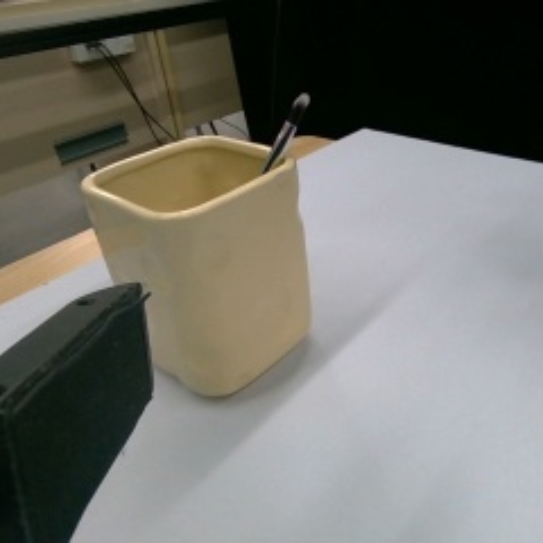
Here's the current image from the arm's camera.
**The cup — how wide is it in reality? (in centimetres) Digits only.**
9.5

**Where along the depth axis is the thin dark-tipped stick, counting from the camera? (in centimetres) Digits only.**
22.8

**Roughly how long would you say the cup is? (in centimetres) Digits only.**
13.8

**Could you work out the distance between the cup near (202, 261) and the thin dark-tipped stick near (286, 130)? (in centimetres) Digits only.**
7.3

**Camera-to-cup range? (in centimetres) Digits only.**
20.4

